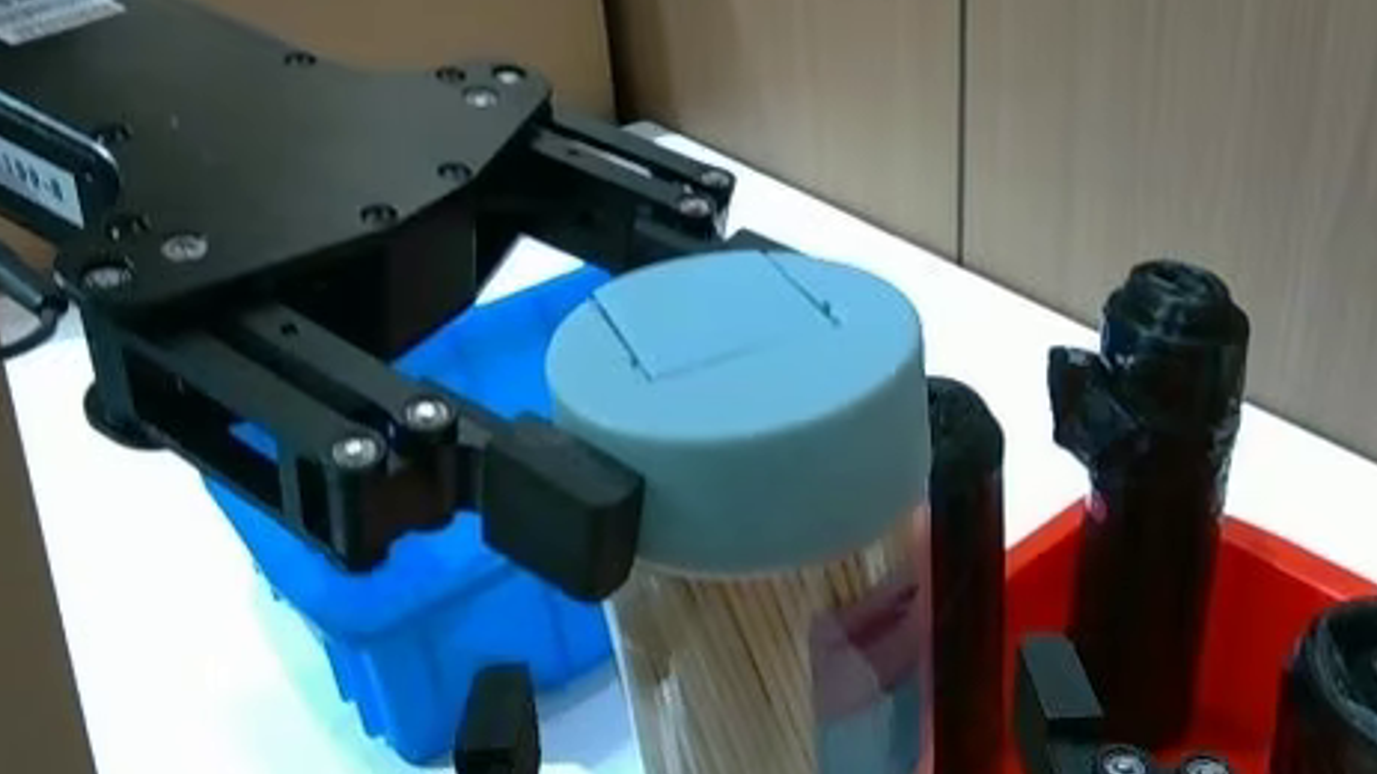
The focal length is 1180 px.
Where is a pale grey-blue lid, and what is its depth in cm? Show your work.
Position in the image: (756, 376)
Endpoints: (564, 426), (922, 398)
Span in the image = √((922 - 564)² + (426 - 398)²) = 359 px
True span ≈ 4.4 cm
Depth = focal length · true span / span in the image = 1180 · 4.4 / 359 = 14.5 cm
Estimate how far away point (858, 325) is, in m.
0.149
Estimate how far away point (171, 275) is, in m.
0.146
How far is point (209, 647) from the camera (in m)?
0.458
